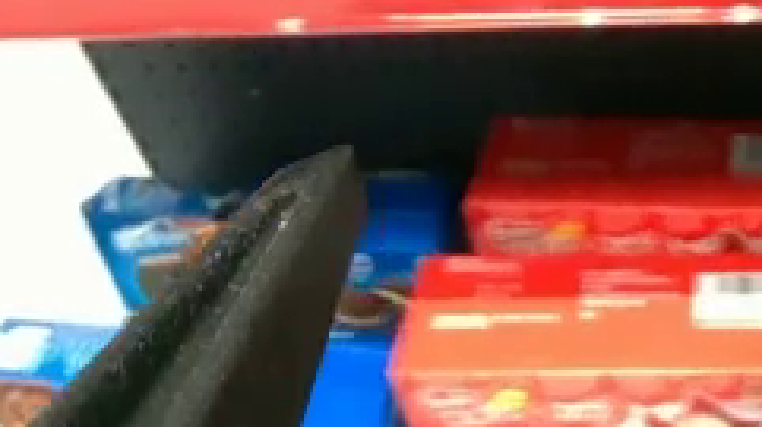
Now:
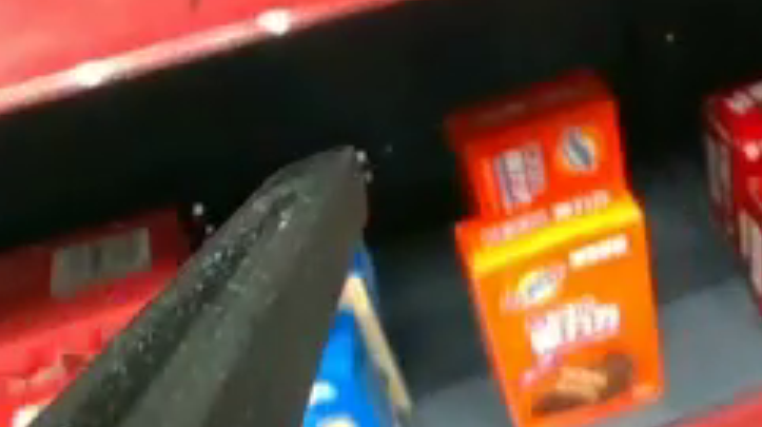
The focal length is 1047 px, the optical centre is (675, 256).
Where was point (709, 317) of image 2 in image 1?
out of view
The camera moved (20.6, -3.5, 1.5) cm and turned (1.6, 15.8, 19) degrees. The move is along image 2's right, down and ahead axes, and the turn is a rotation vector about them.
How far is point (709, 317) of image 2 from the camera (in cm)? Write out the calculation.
Same point in image 1: out of view, so can't triangulate
Estimated depth ≈ 74.5 cm
